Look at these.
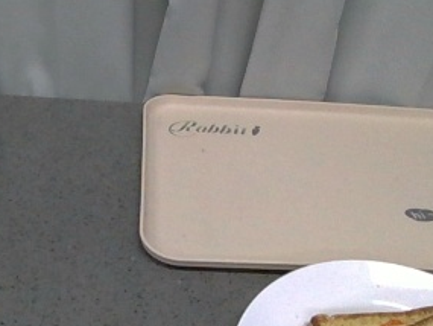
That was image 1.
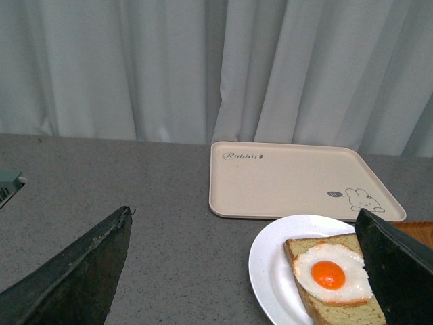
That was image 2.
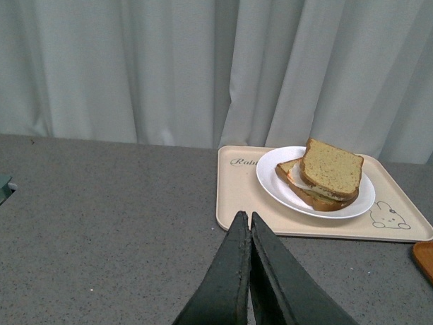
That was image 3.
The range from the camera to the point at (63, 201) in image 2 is 19.5 in.
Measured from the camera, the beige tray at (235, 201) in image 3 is 20.6 in away.
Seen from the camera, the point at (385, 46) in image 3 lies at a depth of 21.2 in.
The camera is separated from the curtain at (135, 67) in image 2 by 23.9 in.
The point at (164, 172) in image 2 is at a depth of 23.3 in.
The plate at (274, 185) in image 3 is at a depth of 22.3 in.
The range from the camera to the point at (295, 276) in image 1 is 17.6 in.
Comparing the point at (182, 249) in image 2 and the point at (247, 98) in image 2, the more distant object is the point at (247, 98) in image 2.
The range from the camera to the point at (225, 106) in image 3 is 24.6 in.
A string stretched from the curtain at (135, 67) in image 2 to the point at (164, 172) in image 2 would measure 9.8 in.
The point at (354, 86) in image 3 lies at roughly 23.0 in from the camera.
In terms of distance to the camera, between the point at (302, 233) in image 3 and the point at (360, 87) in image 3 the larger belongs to the point at (360, 87) in image 3.
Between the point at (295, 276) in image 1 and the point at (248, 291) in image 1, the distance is 1.9 in.
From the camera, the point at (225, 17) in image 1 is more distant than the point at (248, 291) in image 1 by 7.2 in.
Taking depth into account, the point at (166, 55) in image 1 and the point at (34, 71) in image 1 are 6.1 in apart.
